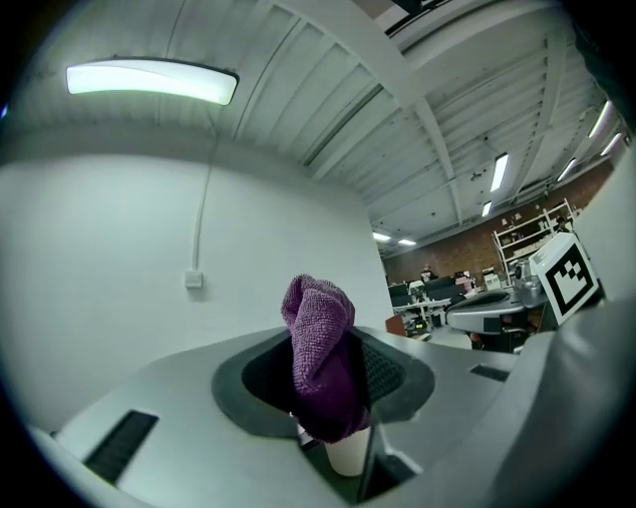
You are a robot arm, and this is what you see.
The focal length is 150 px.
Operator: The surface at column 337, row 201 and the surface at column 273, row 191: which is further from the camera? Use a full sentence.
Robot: Checking the surface at column 337, row 201 against the surface at column 273, row 191, the farther from the camera turns out to be the surface at column 337, row 201.
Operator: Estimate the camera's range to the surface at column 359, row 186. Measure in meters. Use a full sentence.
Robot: The camera is separated from the surface at column 359, row 186 by 2.15 m.
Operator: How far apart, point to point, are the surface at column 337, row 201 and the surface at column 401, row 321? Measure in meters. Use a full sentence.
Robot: distance from the surface at column 337, row 201 to the surface at column 401, row 321 is roughly 1.74 m
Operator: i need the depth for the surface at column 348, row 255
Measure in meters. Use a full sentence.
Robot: The surface at column 348, row 255 lies at roughly 1.55 m from the camera.
